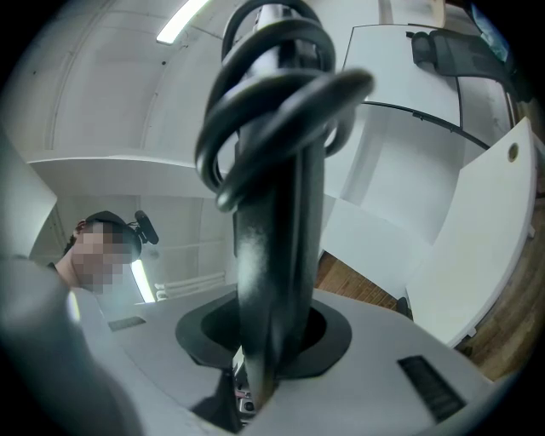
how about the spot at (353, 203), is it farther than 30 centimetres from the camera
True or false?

True.

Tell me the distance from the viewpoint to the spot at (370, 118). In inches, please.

16.7 inches from the camera.

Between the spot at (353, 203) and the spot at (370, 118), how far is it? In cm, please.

approx 41.8 centimetres

